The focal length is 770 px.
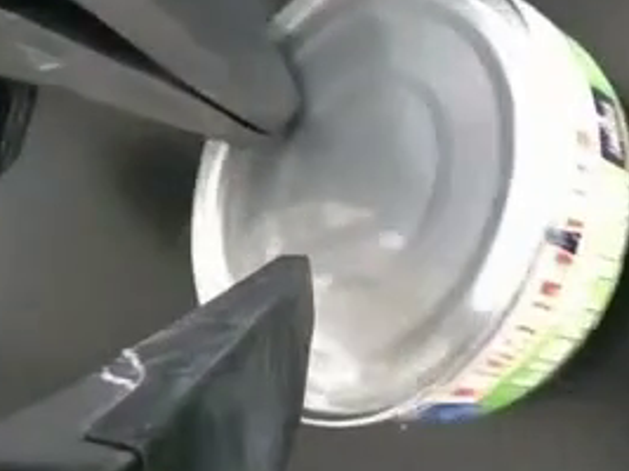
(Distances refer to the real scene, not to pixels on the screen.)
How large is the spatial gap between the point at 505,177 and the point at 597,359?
0.153 feet

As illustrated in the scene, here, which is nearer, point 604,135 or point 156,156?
point 604,135

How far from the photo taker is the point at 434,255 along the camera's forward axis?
130 mm

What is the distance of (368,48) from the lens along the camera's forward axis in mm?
147

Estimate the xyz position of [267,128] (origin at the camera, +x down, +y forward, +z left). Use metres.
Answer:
(-0.022, 0.157, 0.009)

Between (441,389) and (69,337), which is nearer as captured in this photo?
(441,389)

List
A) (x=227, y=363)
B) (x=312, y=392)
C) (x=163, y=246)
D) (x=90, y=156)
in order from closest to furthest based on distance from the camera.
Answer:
(x=227, y=363) → (x=312, y=392) → (x=163, y=246) → (x=90, y=156)

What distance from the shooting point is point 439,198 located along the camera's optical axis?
0.13m

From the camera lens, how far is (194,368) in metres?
0.07

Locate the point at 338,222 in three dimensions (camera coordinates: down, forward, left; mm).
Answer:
(-3, 147, -5)

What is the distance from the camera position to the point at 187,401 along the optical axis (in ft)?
0.23

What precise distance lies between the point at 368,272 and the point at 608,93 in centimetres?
5.6

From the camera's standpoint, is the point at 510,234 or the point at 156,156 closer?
the point at 510,234

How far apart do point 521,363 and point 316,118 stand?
2.45 inches

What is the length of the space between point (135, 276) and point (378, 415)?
0.12 meters

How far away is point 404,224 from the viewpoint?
13.6 cm

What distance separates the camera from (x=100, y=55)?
0.16 metres

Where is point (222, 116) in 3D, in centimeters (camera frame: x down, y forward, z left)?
(-2.4, 15.8, 1.8)

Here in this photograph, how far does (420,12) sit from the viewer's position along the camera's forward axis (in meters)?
0.14

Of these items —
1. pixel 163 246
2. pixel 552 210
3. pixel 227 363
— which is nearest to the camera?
pixel 227 363

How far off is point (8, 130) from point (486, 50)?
0.15 meters

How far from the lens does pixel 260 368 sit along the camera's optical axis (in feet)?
0.28

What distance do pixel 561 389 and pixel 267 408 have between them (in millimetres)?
78
